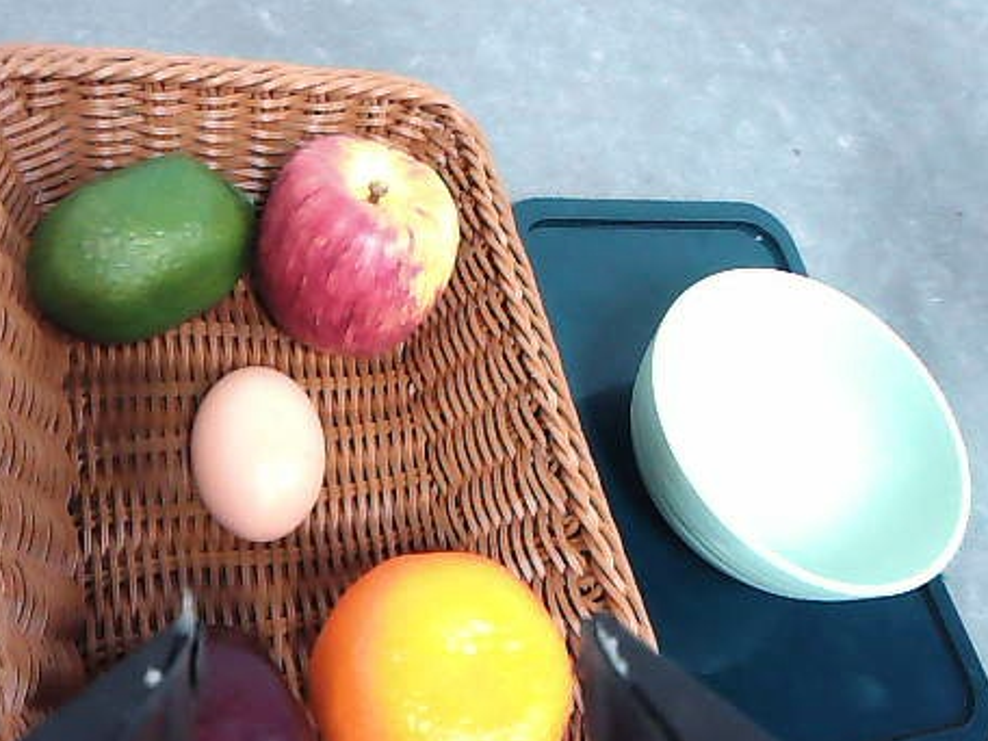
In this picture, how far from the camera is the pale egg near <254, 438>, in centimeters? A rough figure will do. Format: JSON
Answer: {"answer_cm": 31}
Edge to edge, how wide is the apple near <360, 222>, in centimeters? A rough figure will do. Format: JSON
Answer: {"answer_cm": 7}
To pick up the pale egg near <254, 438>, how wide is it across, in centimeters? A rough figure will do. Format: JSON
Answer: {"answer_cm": 4}
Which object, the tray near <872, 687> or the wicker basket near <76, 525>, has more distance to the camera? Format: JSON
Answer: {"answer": "tray"}
